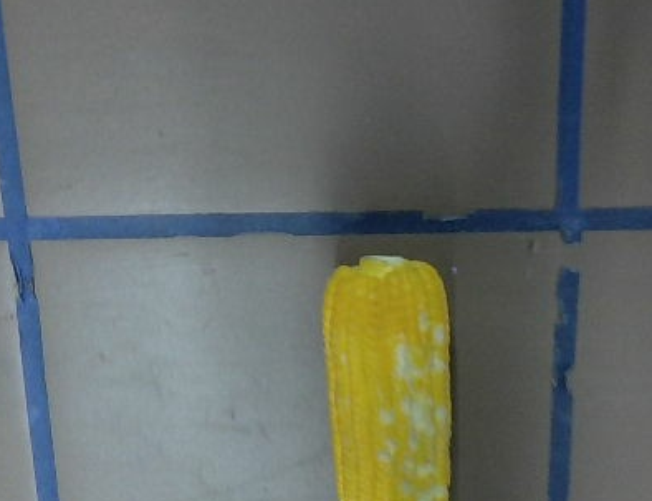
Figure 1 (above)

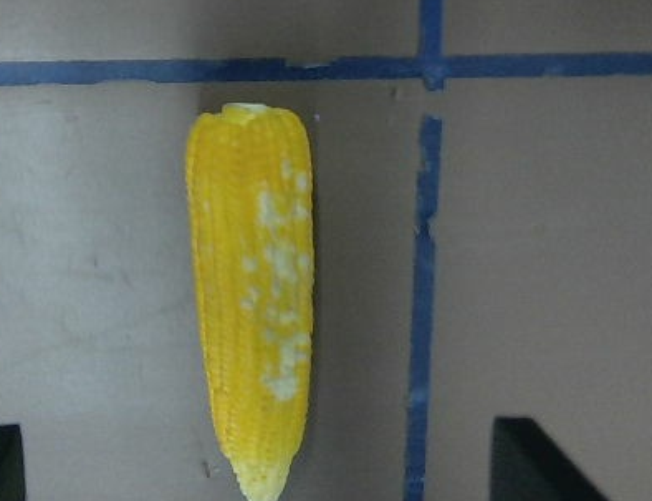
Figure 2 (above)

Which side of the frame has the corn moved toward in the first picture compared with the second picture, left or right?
Right.
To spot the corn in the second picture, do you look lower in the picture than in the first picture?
No.
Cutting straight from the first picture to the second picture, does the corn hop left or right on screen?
Left.
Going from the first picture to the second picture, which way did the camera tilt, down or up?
Down.
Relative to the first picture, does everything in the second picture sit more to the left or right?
Left.
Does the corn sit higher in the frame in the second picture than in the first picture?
Yes.
